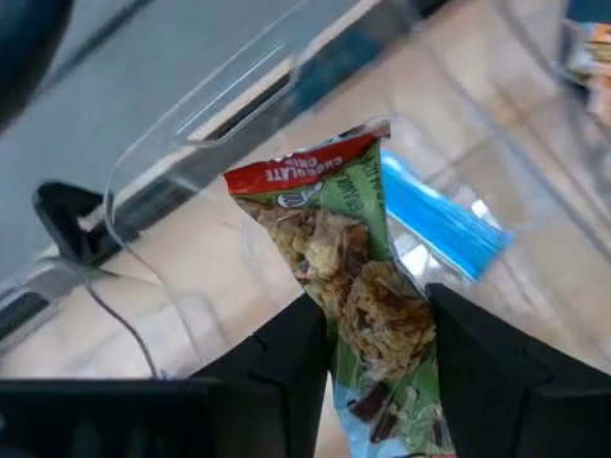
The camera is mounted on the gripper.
sensor-to-point (88, 172) distance:
354 millimeters
real distance the blue bar at pixel (443, 229) to point (77, 332):
290 millimeters
the held bar at pixel (359, 286) observed depth:
88 millimeters
